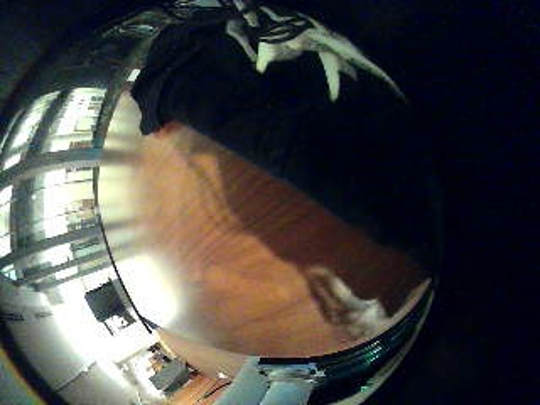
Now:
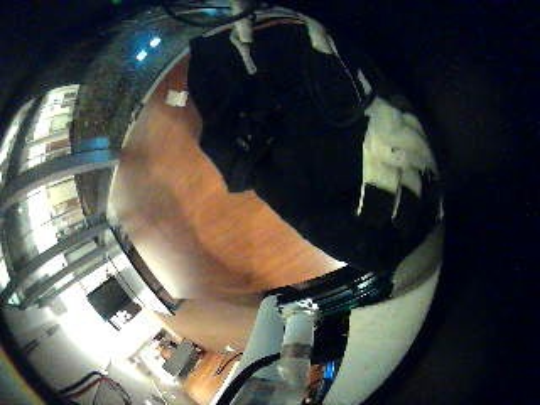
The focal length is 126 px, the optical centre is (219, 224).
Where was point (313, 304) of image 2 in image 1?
[317, 371]
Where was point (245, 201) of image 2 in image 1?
[169, 154]
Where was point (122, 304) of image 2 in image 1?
[119, 309]
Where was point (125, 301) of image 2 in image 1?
[123, 307]
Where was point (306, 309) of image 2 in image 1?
[302, 377]
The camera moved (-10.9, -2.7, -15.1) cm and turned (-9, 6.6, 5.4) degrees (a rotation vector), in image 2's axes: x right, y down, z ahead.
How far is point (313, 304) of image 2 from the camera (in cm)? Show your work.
Match in image 1: (317, 371)
Lens distortion: too large to triangulate
Estimated depth ≈ 28.6 cm
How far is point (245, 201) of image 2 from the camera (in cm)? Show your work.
Match in image 1: (169, 154)
Lens distortion: too large to triangulate
Estimated depth ≈ 23.1 cm
